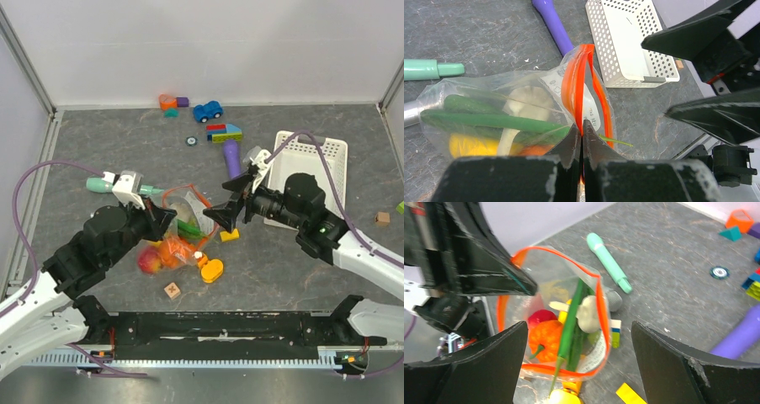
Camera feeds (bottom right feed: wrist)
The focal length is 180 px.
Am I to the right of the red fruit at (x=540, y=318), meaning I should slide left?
Yep.

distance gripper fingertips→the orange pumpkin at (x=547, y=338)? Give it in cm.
18.2 cm.

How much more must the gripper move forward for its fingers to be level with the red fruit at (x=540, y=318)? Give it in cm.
11.7 cm.

